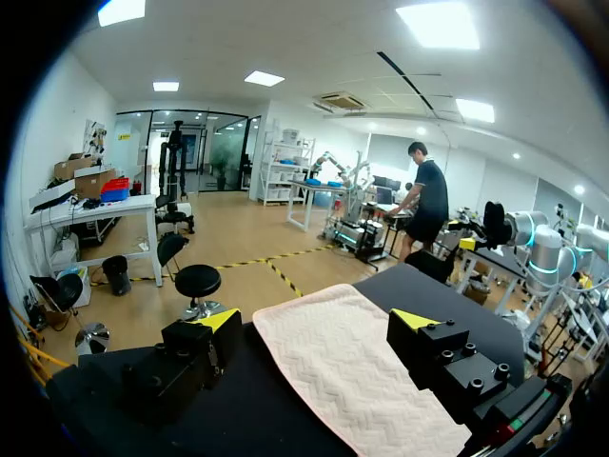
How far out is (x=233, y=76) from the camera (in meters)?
2.00

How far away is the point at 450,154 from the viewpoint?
10.533 feet

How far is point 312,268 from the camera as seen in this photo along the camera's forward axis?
6.676 ft

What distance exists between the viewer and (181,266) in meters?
1.55

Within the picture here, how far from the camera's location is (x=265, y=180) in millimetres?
3562

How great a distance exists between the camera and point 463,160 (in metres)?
3.00

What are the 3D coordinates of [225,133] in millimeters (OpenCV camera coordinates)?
(-1768, -2088, 3474)

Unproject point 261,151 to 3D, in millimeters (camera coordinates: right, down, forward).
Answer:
(-941, -1541, 3395)

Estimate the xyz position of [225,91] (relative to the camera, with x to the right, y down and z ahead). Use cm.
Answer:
(-147.2, -242.5, 251.9)

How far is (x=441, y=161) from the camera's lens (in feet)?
11.17

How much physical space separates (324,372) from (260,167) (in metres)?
3.73

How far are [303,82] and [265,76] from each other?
1.813 feet

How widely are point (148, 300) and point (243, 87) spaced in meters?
3.11

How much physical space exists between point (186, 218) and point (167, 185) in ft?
1.52

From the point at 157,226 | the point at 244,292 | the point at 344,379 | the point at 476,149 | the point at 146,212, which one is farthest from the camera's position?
the point at 476,149

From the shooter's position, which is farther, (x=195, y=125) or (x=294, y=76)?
(x=195, y=125)

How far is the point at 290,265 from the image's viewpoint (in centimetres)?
200.1

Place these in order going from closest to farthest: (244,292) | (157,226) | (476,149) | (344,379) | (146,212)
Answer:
(344,379), (146,212), (244,292), (157,226), (476,149)

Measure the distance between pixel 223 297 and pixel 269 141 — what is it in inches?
114.09

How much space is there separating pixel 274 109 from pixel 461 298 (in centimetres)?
375.6

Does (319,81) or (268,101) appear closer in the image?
(319,81)

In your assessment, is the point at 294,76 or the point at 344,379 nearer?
the point at 344,379

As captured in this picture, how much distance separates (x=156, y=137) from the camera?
2569 mm
